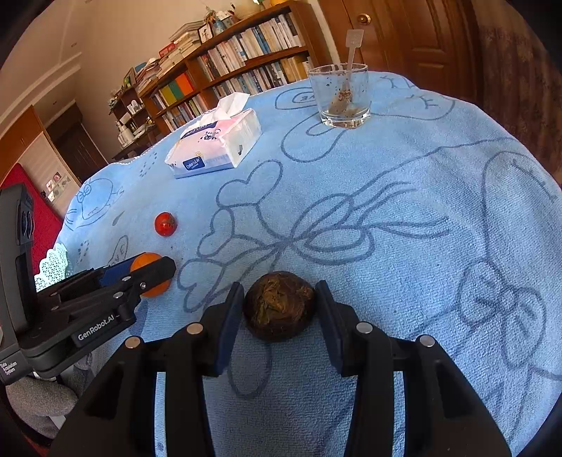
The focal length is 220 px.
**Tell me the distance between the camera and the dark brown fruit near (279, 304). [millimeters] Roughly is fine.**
101 mm

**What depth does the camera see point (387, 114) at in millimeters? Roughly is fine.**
220 mm

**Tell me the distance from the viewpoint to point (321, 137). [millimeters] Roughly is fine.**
226 mm

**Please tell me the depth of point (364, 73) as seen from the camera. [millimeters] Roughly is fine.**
182 mm

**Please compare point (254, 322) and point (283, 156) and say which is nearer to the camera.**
point (254, 322)

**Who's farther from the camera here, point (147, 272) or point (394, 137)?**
point (394, 137)

